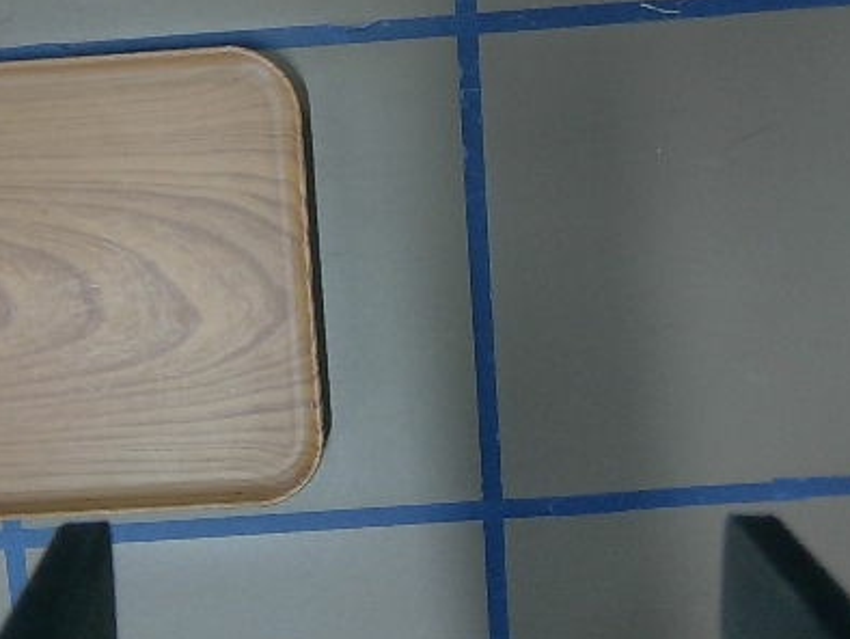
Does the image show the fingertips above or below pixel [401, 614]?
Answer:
above
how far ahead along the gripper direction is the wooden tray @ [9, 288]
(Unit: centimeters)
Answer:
33.0 cm
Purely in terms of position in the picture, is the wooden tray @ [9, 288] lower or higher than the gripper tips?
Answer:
higher
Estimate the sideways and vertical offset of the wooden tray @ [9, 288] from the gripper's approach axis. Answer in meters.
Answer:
0.175 m to the left and 0.031 m down
